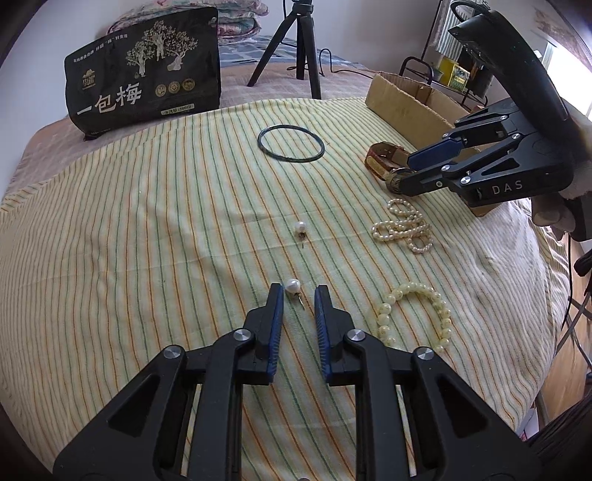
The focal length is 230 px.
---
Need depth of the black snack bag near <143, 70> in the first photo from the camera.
About 180 mm
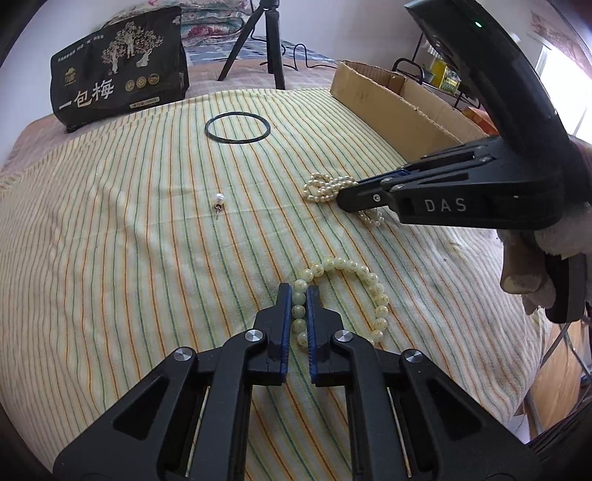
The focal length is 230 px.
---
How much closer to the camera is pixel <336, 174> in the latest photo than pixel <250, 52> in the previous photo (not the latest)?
423 mm
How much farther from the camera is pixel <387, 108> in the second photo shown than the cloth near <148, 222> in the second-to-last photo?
73 mm
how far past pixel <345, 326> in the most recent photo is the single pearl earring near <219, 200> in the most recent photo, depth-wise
About 32 mm
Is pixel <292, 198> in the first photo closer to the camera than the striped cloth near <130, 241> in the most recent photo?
Nope
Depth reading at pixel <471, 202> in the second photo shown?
About 65 mm
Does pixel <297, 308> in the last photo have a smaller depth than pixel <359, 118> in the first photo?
Yep
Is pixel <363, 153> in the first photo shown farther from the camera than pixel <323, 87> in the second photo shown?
Nope
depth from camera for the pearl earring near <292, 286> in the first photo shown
About 130 mm
